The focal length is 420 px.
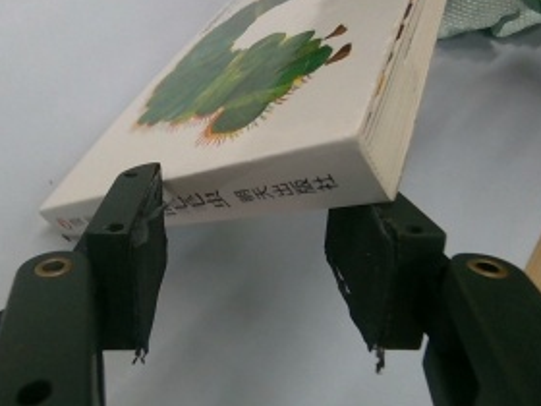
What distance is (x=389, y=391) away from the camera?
0.517 ft

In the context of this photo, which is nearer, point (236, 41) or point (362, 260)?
point (362, 260)

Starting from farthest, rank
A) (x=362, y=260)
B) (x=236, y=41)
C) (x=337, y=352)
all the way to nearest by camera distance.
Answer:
(x=236, y=41) > (x=337, y=352) > (x=362, y=260)

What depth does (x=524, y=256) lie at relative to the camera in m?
0.21

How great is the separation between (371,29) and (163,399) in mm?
127

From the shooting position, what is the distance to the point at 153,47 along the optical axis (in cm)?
22.6

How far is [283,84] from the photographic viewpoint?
111 millimetres

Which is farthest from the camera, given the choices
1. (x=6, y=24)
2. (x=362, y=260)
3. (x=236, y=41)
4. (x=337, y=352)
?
(x=6, y=24)

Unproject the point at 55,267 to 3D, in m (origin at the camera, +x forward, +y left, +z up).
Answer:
(0.071, 0.039, -0.012)

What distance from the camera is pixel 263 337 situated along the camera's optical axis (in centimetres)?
15.6

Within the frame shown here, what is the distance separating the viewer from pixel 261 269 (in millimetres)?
170

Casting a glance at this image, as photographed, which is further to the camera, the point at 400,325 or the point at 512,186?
the point at 512,186

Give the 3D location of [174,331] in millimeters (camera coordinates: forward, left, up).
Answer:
(148, 35, -46)

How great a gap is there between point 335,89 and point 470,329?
53 mm

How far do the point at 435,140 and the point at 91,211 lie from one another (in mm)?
184

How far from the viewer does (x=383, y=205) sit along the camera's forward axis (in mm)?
87

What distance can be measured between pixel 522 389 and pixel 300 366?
108 mm

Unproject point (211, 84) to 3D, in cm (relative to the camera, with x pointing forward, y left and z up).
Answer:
(15.9, 2.3, 4.5)

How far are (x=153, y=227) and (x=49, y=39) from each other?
0.18 meters

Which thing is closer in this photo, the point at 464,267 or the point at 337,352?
the point at 464,267

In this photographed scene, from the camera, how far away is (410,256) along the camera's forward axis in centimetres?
7.8

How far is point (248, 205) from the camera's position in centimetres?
10.0

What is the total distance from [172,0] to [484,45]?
0.21 metres
